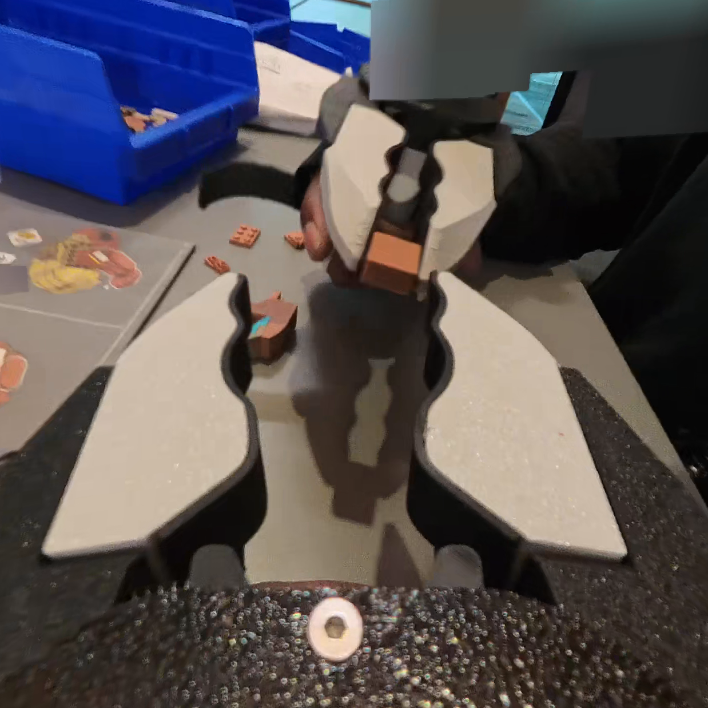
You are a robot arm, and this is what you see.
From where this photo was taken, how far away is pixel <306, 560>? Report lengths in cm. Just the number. 18.2
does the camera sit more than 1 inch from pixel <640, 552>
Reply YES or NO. YES
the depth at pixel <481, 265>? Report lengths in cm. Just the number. 37.6
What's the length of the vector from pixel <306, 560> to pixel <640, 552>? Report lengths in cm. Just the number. 14.0
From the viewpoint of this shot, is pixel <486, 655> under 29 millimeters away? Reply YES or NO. NO
